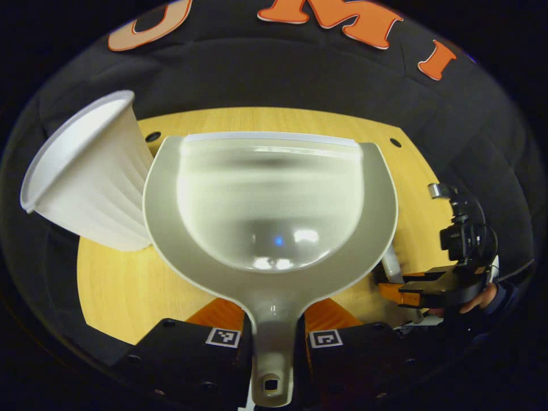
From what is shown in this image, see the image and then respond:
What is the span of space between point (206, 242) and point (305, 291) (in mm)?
86

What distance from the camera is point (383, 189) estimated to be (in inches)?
5.10

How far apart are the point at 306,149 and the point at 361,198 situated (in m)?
0.068

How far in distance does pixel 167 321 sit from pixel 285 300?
6.7cm

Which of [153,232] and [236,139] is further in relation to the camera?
[236,139]

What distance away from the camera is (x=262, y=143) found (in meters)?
0.148

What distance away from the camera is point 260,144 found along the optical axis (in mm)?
148

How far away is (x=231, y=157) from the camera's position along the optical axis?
0.490 feet

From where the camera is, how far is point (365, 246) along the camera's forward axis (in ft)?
0.381

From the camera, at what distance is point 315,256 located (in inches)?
5.31

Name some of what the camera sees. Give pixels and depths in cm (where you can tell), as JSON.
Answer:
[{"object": "ribbed white bin", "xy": [89, 177]}, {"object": "glossy dustpan", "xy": [272, 200], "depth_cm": 15.1}]

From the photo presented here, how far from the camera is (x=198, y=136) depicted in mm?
144

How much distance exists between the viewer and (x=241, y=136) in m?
0.147

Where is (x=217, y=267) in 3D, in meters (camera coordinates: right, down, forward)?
(-0.041, 0.050, 0.120)

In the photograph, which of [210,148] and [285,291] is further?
[210,148]

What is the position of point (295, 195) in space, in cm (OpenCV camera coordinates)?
(1.8, -1.0, 15.2)

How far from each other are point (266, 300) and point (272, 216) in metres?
0.076
